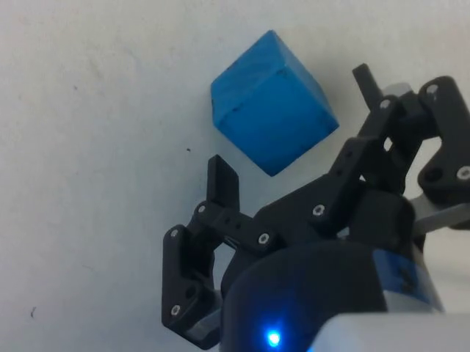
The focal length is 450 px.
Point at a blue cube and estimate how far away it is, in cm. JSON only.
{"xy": [272, 109], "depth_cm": 23.1}
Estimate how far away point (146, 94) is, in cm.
27.3
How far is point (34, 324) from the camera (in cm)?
39.9
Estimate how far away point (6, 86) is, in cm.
26.4
